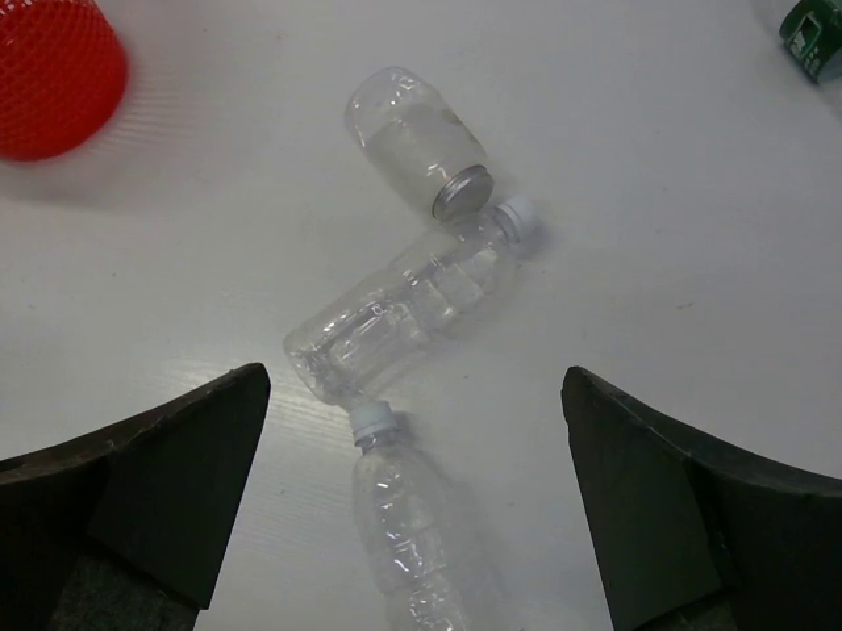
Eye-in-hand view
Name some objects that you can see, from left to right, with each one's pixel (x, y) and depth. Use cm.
- red mesh basket: [63, 69], 43.4 cm
- clear plastic bottle: [346, 352], 41.1 cm
- clear plastic bottle: [400, 122], 40.2 cm
- clear plastic bottle: [426, 561], 36.1 cm

